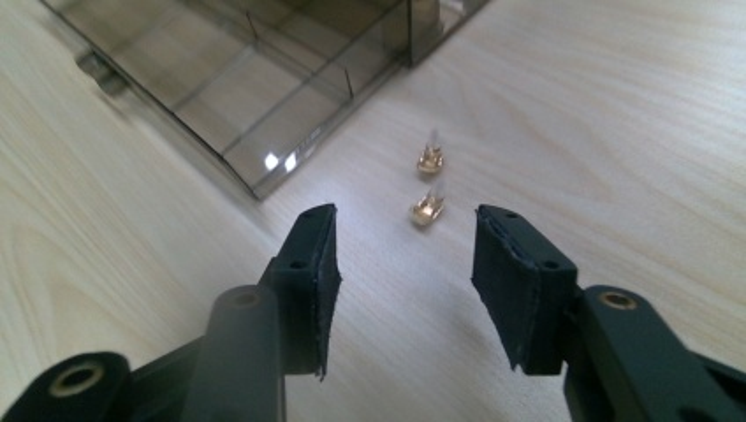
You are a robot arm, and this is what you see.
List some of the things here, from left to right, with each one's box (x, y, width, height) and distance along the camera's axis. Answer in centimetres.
- clear plastic organizer box: [44, 0, 442, 197], 19.7 cm
- gold earring: [412, 181, 33, 44], 15.1 cm
- gold earring: [417, 130, 26, 44], 16.0 cm

